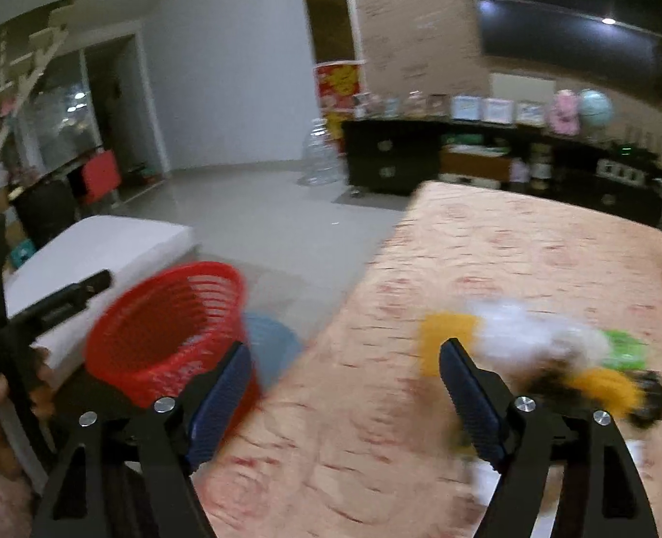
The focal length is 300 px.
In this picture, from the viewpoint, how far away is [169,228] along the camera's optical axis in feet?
1.919

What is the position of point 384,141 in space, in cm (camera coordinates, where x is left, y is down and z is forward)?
(-25.5, -62.2, 135.0)

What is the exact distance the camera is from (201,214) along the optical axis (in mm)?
1867

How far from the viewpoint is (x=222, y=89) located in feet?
7.080

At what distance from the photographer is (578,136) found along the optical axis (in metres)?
0.888

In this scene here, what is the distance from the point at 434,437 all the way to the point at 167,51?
142.60 inches

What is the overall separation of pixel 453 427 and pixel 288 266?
1024 mm

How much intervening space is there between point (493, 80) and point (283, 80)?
56.84 inches

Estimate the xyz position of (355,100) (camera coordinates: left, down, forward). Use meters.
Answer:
(-0.119, -0.886, 1.391)

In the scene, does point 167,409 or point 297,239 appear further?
point 297,239

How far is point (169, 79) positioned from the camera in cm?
237.0

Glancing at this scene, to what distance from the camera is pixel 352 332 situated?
310 millimetres

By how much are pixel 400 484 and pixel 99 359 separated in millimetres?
320

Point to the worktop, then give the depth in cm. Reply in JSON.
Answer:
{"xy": [396, 459], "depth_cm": 19.1}

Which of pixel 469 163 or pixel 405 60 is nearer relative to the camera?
pixel 469 163

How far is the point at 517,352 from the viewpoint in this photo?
0.207 meters

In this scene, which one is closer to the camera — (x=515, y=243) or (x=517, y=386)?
(x=517, y=386)

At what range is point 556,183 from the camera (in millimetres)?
1021
